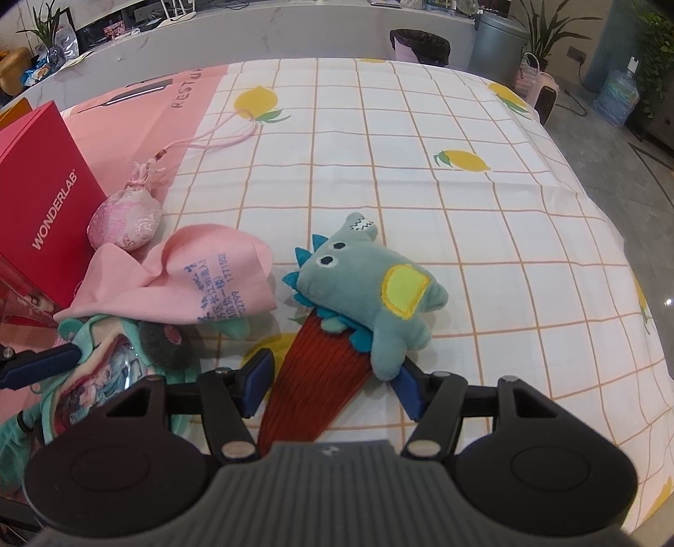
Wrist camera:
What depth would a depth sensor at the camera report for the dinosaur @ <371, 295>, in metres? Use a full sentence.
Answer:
The dinosaur @ <371, 295> appears at a camera distance of 0.126 m.
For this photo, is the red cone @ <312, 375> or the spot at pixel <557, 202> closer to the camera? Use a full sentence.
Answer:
Between the red cone @ <312, 375> and the spot at pixel <557, 202>, the lens is nearest to the red cone @ <312, 375>.
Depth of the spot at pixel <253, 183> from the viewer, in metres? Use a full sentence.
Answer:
The camera sees the spot at pixel <253, 183> at a depth of 0.227 m.
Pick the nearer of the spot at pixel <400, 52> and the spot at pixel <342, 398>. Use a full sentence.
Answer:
Looking at the spot at pixel <400, 52> and the spot at pixel <342, 398>, what sits nearer the lens is the spot at pixel <342, 398>.
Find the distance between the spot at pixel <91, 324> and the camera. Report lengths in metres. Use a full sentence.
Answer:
The camera sees the spot at pixel <91, 324> at a depth of 0.139 m.
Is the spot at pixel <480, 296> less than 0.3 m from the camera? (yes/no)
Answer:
Yes.
